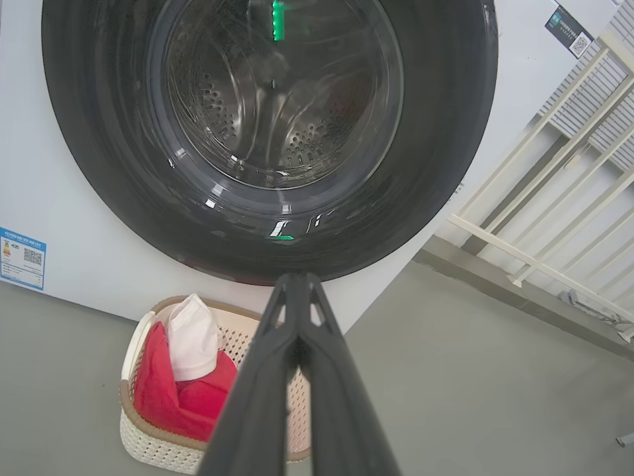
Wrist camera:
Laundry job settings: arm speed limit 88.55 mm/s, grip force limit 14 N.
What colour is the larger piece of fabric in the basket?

Red

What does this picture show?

A gripper is in front of a front-loading washing machine, with a basket of red and white cloth on the floor nearby.

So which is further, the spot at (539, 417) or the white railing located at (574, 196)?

Given the spot at (539, 417) and the white railing located at (574, 196), the farther one from the lens is the white railing located at (574, 196).

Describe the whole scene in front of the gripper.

A white front-loading washing machine with a dark round door stands on a grey floor, its metal drum visible through the glass. Below it is a cream basket holding red and white cloth, partly hidden by the dark gripper. A white railing runs along the right side.

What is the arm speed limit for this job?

88.55 mm/s

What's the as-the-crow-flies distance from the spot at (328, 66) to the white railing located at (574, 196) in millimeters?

The segment joining the spot at (328, 66) and the white railing located at (574, 196) has a length of 1538 millimetres.

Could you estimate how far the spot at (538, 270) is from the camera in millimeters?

The depth at the spot at (538, 270) is 1733 millimetres.

